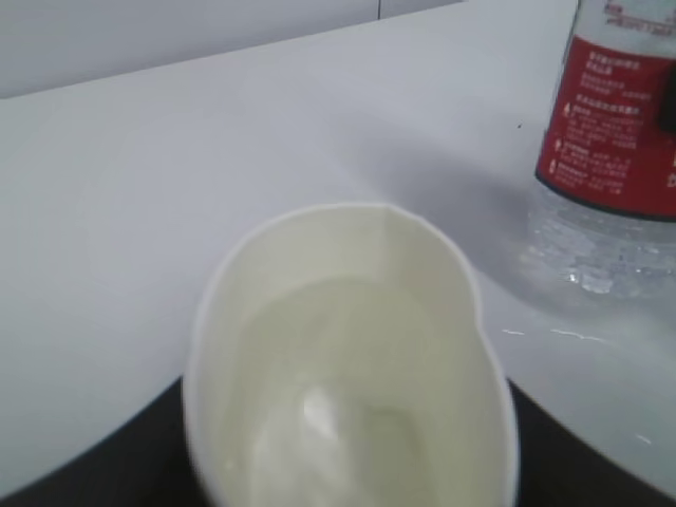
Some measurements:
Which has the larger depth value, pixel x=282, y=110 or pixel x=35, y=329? pixel x=282, y=110
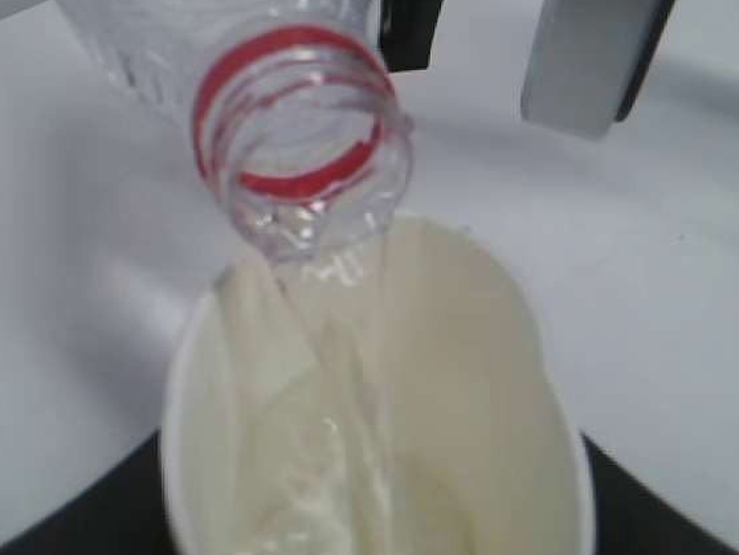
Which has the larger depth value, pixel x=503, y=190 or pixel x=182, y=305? pixel x=503, y=190
